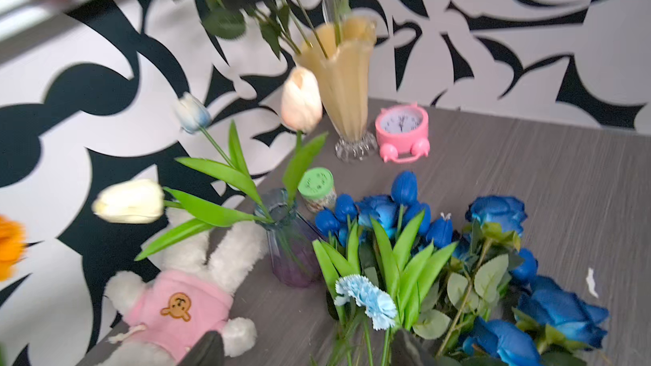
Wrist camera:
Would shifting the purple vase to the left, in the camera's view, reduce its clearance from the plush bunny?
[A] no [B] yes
[B]

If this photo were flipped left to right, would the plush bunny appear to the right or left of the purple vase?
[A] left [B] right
[B]

